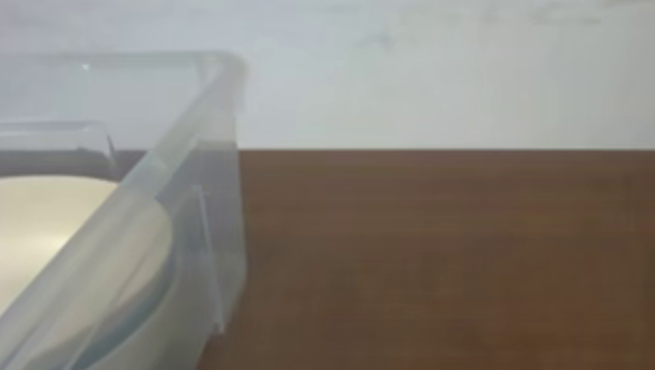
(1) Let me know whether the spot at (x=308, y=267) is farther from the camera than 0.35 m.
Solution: Yes
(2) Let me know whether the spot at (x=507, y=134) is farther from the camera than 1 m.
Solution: No
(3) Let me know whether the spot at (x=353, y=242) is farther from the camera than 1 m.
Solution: No
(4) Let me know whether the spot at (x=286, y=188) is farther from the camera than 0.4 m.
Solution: Yes
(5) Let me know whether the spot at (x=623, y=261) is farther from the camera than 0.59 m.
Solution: No
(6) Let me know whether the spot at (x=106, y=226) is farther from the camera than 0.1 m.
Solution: Yes
